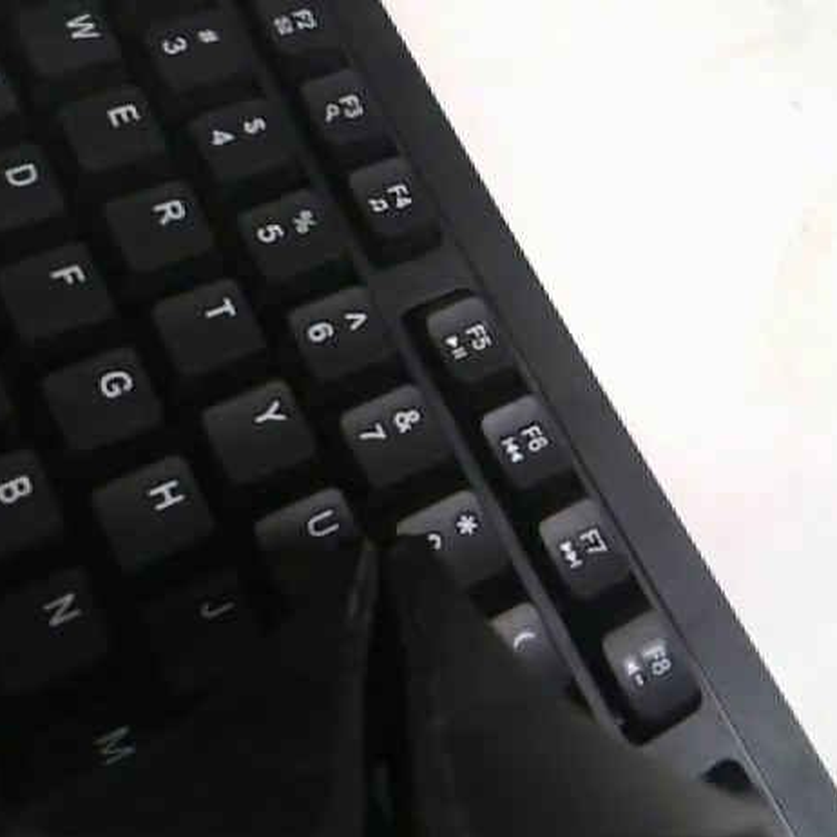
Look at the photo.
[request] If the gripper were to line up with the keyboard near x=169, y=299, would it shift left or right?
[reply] Left, judging by the image.
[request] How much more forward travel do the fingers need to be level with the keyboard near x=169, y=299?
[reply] Estimated 3.7 cm.
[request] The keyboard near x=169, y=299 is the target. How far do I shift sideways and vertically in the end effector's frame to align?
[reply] You'd move 3.2 cm to the left and 3.9 cm up.
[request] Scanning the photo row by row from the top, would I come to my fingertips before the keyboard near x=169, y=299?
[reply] No.
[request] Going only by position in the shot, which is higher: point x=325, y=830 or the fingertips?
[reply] The fingertips are higher in the shot.
